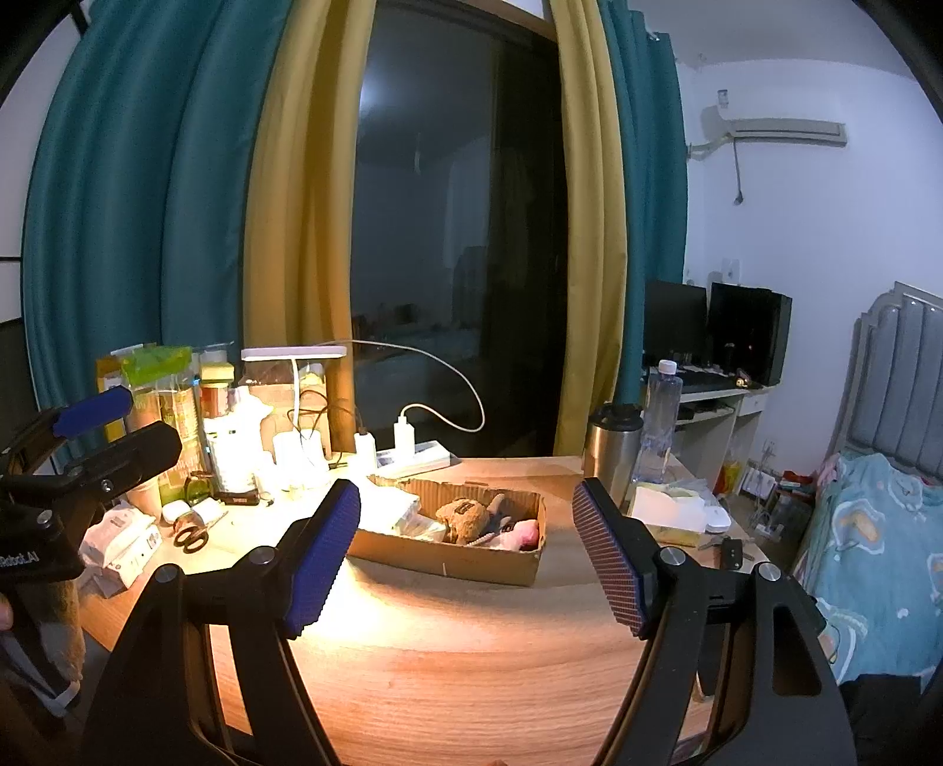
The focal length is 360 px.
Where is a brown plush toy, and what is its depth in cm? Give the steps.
Position in the image: (466, 517)
Edge pixels: (448, 527), (488, 511)
Apparent size = √((488 - 448)² + (527 - 511)²) = 43 px
True size ≈ 5.6 cm
Distance = focal length × true size / apparent size = 360 × 5.6 / 43 = 46.9 cm
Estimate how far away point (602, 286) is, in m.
1.010
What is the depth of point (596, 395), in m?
1.134
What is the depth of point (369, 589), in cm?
38.6
